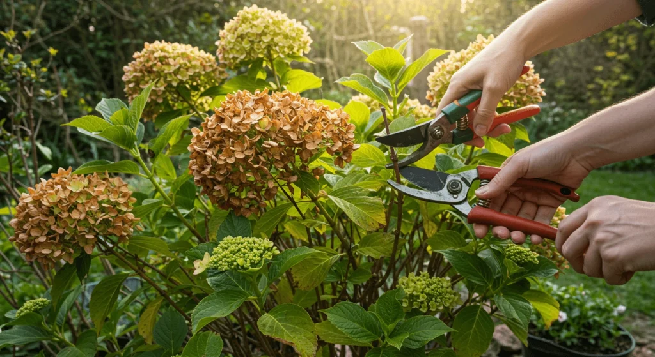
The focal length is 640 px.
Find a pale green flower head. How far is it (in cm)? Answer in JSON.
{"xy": [261, 36], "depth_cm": 87.0}
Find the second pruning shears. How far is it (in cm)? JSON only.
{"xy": [481, 210], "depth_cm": 75.4}
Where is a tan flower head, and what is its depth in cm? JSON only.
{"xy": [263, 145], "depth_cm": 66.3}
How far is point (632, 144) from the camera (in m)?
0.75
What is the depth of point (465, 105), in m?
0.78
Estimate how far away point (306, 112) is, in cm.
68.7
